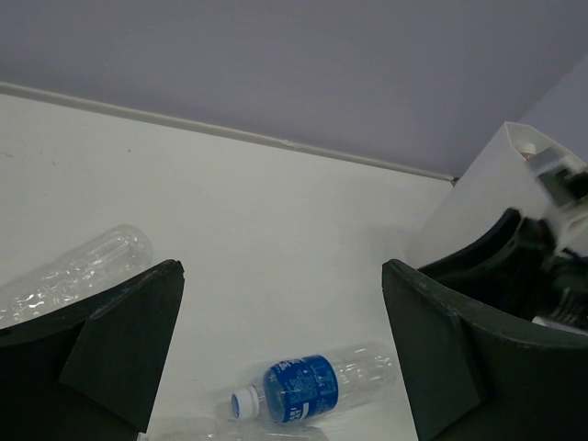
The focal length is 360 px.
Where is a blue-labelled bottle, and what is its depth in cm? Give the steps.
Position in the image: (299, 390)
Endpoints: (307, 357), (320, 414)
Apparent size = √((320 - 307)² + (414 - 357)²) = 58 px
Real size ≈ 6.2 cm
Distance from the camera = focal length · real size / apparent size = 360 · 6.2 / 58 = 38.5 cm
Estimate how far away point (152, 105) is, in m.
0.67
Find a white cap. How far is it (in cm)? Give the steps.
Position in the image: (245, 399)
Endpoints: (232, 405), (258, 401)
Apparent size = √((258 - 232)² + (405 - 401)²) = 26 px
Real size ≈ 2.7 cm
Distance from the camera = focal length · real size / apparent size = 360 · 2.7 / 26 = 37.4 cm
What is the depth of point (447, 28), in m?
0.68
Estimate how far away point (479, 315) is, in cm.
8.5
